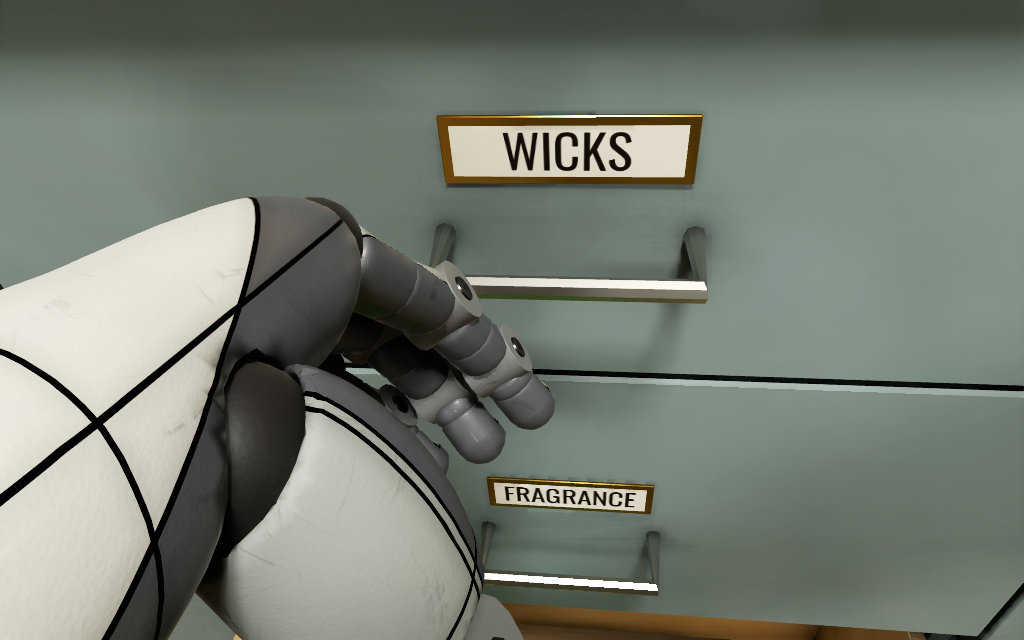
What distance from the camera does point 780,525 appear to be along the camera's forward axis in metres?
0.419

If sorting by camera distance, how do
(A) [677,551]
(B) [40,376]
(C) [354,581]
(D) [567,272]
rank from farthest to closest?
(A) [677,551]
(D) [567,272]
(C) [354,581]
(B) [40,376]

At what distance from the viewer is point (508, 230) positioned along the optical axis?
29.5 centimetres

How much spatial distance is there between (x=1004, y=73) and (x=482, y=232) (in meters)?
0.186

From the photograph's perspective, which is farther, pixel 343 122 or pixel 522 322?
pixel 522 322

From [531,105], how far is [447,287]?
0.109 m

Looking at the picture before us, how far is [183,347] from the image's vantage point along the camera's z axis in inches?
3.03

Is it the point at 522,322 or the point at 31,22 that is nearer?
the point at 31,22

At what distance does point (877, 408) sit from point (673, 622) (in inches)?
18.94

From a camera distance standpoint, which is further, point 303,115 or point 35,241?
point 35,241

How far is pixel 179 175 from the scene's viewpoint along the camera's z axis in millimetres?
293

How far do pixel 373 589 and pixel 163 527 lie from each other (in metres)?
0.028

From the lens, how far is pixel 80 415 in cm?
6.3

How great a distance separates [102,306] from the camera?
0.075 metres

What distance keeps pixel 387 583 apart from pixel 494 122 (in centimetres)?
20.3

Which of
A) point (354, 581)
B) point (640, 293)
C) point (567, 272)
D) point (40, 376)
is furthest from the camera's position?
point (567, 272)

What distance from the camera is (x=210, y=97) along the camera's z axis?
10.54 inches

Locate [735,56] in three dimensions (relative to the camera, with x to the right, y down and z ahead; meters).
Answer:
(0.073, -0.086, 0.238)

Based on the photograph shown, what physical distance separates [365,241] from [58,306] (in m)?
0.077

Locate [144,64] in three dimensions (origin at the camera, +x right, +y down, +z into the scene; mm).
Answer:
(-132, -92, 261)

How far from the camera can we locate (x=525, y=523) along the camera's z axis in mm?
445

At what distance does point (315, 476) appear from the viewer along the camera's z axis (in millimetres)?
82

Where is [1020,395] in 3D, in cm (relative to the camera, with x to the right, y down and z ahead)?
(23.0, 3.4, 33.0)
